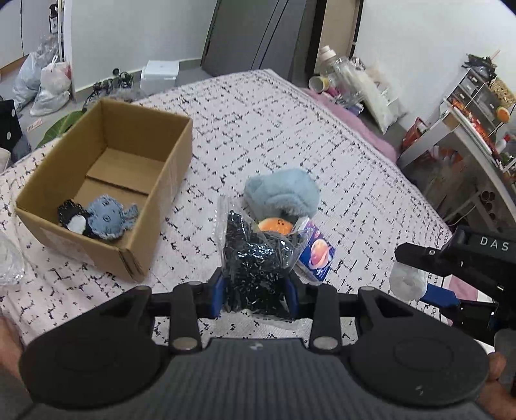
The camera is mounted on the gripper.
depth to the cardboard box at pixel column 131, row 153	13.0 inches
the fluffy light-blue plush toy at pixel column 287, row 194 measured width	2.5 inches
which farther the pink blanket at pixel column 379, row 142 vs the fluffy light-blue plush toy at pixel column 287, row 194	the pink blanket
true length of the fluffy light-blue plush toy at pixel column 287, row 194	3.7 inches
